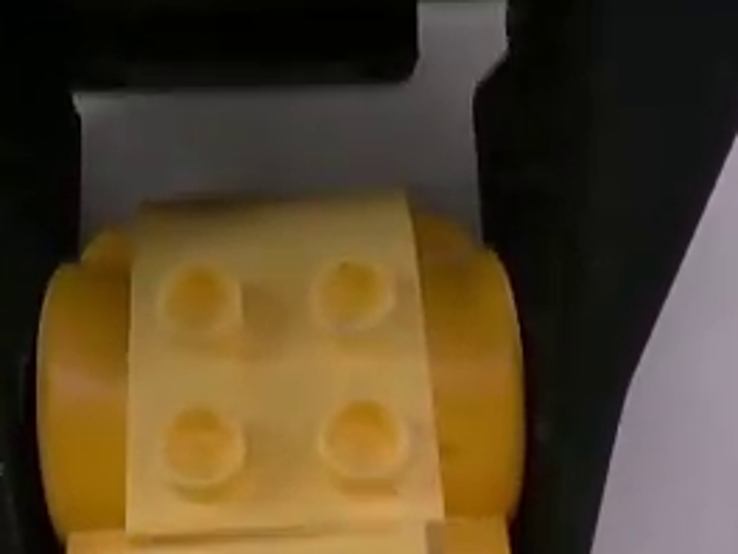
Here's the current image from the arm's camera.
Q: Which is further into the scene, the point at 188,547 or the point at 90,141?
A: The point at 90,141.
Q: Depth reading at the point at 535,214? A rough figure will do. Don't use digits.
A: Twelve centimetres.
Q: Check whether the distance from the camera to the point at 381,124 is below 30 centimetres.
A: Yes.
